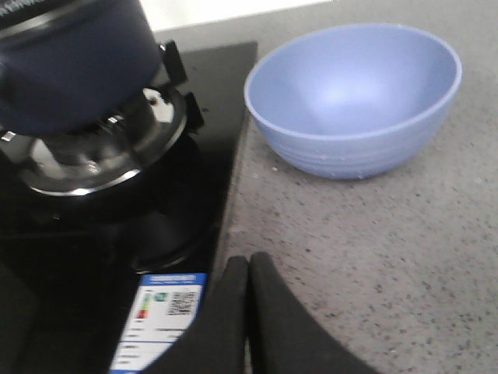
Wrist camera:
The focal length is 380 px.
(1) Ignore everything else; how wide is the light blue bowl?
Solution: Best guess: 138 millimeters.
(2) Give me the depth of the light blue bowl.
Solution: Somewhere near 349 millimeters.
